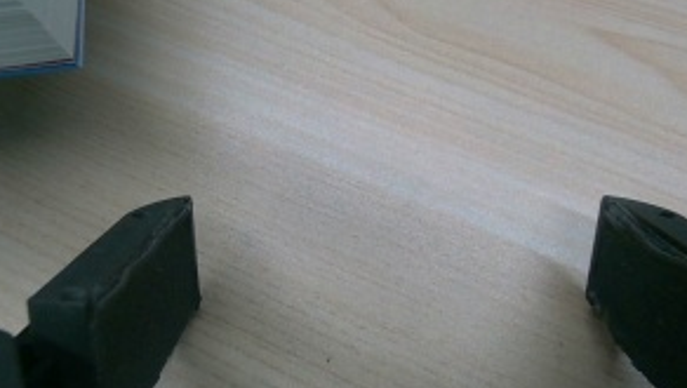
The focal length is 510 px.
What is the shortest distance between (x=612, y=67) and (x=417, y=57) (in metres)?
0.051

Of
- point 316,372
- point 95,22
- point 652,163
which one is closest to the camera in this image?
point 316,372

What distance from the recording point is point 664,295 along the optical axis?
7.0 centimetres

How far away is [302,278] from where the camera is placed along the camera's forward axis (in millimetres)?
104

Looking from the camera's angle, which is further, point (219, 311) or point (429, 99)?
point (429, 99)

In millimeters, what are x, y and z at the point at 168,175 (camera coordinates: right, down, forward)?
(-40, -4, 117)

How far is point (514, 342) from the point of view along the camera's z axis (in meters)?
0.098

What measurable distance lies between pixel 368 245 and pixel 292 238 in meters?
0.016

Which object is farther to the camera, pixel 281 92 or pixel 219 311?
pixel 281 92

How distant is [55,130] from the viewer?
124 millimetres

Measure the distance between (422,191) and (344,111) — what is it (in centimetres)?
2.8

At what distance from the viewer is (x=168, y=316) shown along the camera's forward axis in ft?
0.252

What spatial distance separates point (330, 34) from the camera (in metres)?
0.138

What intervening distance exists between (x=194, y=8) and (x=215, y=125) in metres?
0.043

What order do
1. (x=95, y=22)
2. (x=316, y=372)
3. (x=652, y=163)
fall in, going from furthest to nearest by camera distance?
(x=95, y=22), (x=652, y=163), (x=316, y=372)

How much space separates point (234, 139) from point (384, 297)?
0.169 feet

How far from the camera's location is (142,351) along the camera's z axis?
0.069 meters

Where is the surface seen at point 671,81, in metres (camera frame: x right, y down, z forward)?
(0.084, -0.029, 0.128)

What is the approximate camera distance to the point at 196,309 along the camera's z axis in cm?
10.0

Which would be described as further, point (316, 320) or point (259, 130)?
point (259, 130)

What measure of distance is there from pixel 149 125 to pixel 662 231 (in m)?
0.108

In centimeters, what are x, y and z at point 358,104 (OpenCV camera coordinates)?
(0.4, -2.2, 12.6)

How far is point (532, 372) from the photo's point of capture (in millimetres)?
95
